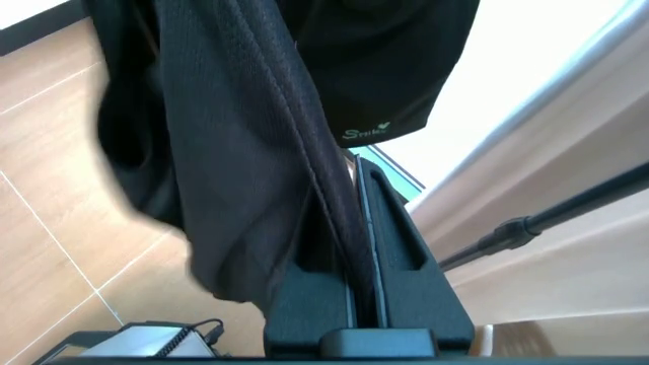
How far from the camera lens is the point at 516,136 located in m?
0.513

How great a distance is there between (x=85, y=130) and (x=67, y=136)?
0.198 feet

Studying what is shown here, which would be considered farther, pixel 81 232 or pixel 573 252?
pixel 81 232

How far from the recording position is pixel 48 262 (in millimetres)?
981

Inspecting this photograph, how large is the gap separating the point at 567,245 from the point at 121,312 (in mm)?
1162

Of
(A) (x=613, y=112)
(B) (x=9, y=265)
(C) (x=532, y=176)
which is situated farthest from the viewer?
(B) (x=9, y=265)

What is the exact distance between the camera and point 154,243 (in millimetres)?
1058

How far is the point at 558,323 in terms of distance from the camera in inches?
32.28

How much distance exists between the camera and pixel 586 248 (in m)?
0.622

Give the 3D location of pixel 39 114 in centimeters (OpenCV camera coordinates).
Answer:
(-104.9, -25.7, 117.6)

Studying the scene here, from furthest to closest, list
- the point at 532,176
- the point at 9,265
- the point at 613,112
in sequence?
the point at 9,265 → the point at 532,176 → the point at 613,112

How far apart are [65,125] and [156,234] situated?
1.838 ft

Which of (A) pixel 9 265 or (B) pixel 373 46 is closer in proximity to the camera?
(B) pixel 373 46

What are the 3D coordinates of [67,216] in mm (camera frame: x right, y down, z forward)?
(-839, 105, 1047)

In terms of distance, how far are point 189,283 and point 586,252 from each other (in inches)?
40.71

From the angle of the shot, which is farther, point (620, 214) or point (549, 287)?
point (549, 287)

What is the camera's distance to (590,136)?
452 millimetres

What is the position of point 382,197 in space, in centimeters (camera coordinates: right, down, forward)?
(1.9, 0.4, 11.0)

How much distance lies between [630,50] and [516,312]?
77.6 centimetres

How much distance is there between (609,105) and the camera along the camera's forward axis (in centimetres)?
40.9

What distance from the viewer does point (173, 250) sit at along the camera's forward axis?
105.8cm

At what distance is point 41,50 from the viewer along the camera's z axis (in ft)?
4.280

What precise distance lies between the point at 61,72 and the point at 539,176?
164.7cm
